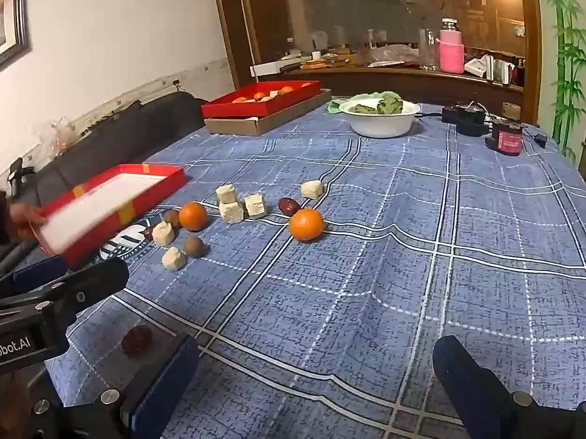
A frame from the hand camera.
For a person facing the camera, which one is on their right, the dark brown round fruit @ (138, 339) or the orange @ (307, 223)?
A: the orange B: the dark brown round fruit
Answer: B
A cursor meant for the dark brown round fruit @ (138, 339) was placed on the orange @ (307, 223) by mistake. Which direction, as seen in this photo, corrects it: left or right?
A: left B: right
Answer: A
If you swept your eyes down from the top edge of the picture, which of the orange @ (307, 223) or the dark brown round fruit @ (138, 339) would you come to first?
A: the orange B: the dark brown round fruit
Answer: A
